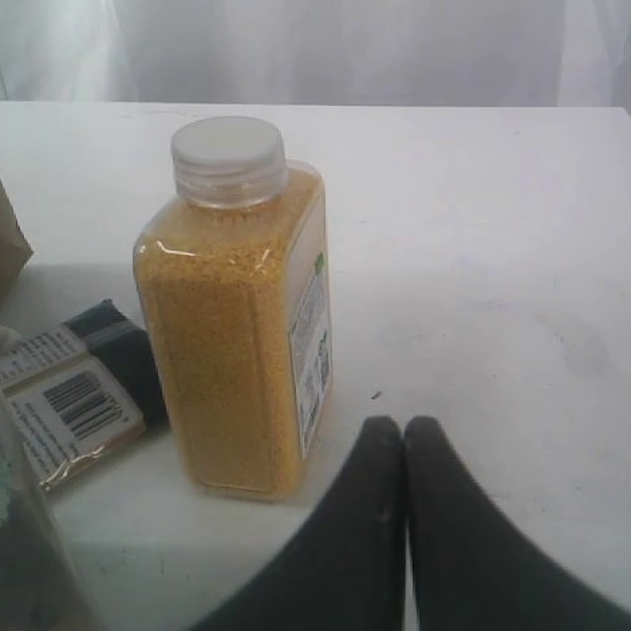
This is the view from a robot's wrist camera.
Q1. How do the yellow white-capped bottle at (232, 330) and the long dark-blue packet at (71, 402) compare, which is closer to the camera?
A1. The yellow white-capped bottle

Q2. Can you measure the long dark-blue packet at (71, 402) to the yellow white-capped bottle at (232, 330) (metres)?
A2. 0.131 m

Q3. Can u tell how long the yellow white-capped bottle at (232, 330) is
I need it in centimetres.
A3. 16.6 cm

